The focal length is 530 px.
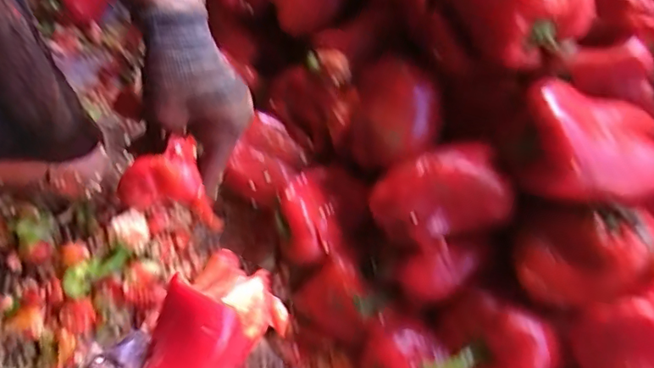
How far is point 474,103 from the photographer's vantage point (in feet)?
1.63

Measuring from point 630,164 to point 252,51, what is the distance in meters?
0.39

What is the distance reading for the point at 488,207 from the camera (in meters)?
0.42

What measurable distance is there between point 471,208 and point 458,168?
34 millimetres

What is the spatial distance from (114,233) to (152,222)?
1.60 inches

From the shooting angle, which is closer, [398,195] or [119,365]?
[119,365]

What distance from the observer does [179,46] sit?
0.36 metres

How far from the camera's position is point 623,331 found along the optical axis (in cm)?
36.2

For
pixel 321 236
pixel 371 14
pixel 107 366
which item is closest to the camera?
pixel 107 366

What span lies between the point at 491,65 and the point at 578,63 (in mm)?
70

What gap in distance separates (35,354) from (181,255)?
16.9 centimetres

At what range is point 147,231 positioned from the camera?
549 mm

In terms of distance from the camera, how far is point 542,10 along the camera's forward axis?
0.40 meters

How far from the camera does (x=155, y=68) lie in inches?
14.42

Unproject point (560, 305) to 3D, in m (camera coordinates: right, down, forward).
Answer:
(0.180, 0.094, 0.407)

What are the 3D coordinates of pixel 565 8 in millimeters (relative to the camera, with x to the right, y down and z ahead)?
(181, -133, 401)

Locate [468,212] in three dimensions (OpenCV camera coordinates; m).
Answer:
(0.113, 0.023, 0.421)

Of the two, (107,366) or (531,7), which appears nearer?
(107,366)

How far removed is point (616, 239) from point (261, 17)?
1.332 feet

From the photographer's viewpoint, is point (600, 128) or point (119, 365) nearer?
point (119, 365)

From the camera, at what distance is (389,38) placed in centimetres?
51.9

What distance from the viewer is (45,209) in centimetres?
56.5

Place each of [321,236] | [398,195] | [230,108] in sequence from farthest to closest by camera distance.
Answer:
[321,236]
[398,195]
[230,108]
